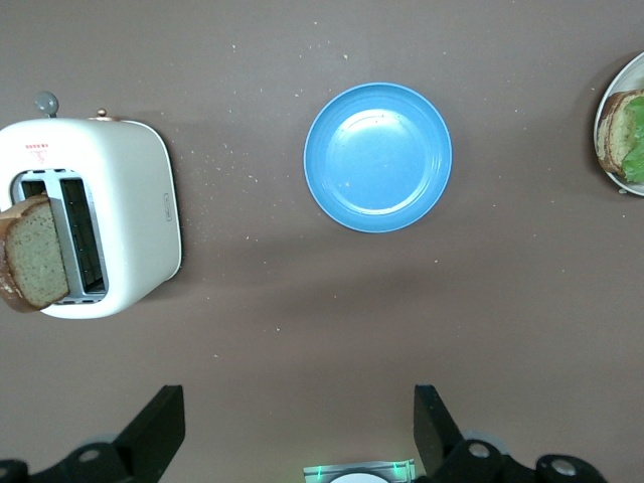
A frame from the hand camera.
Work out which of the spot at pixel (x=417, y=401) and the spot at pixel (x=105, y=142) is closer to the camera.
Answer:
spot at pixel (x=417, y=401)
Tell me how far into the scene the spot at pixel (x=155, y=184) sits, measured from the camera. In cm, please.
Answer:
49.8
Is it the spot at pixel (x=293, y=377) or the spot at pixel (x=111, y=454) that's closer to the camera?
Answer:
spot at pixel (x=111, y=454)
depth of the spot at pixel (x=92, y=226)
In cm, please.
Answer:
45.2
Work out how far the spot at pixel (x=109, y=246) is from the camera's viewpoint. In cm, please.
Answer:
41.9
In the actual world, the spot at pixel (x=92, y=226) is how far from the spot at pixel (x=417, y=401) (cm)?
Answer:
44.0
